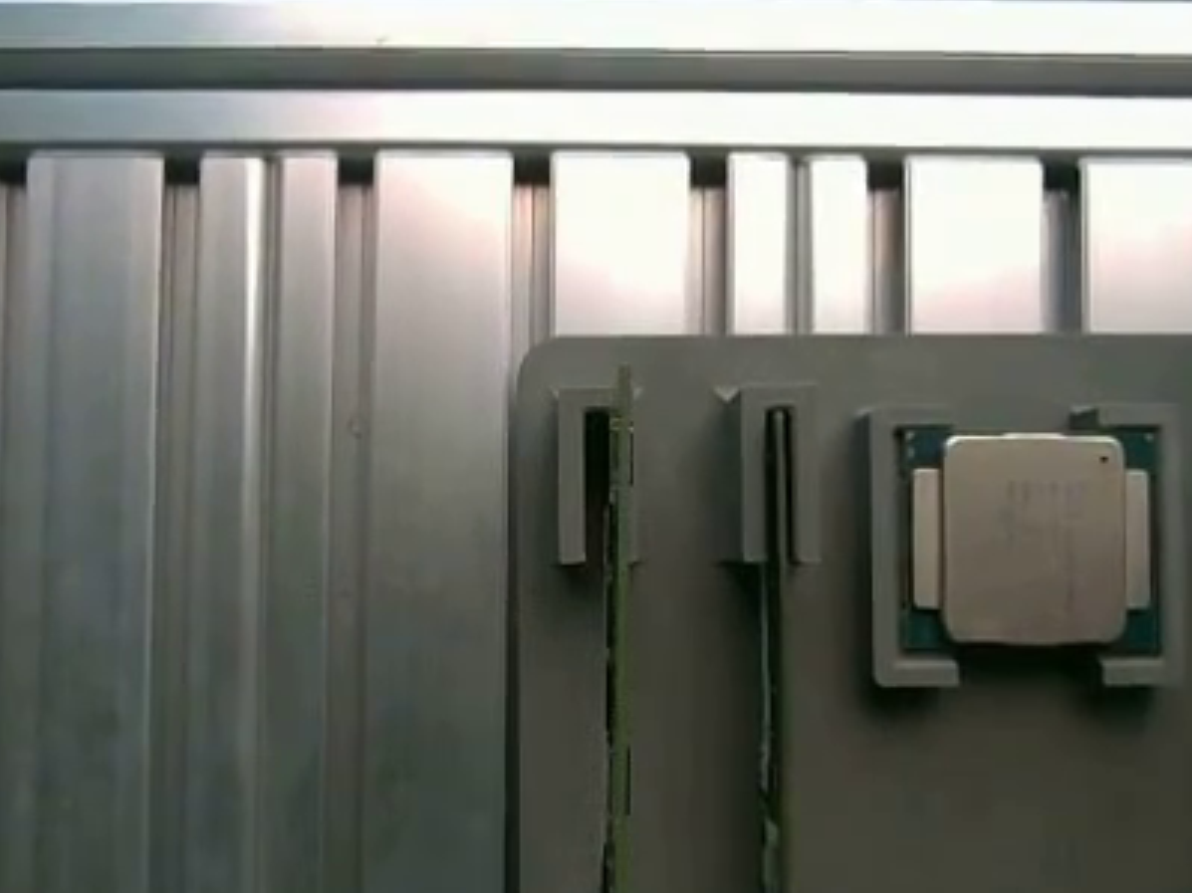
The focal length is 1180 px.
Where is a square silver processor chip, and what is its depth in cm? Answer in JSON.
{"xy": [1029, 503], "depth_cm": 23.8}
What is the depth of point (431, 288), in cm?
26.5
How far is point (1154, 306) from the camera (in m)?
0.261
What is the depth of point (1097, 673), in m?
0.242
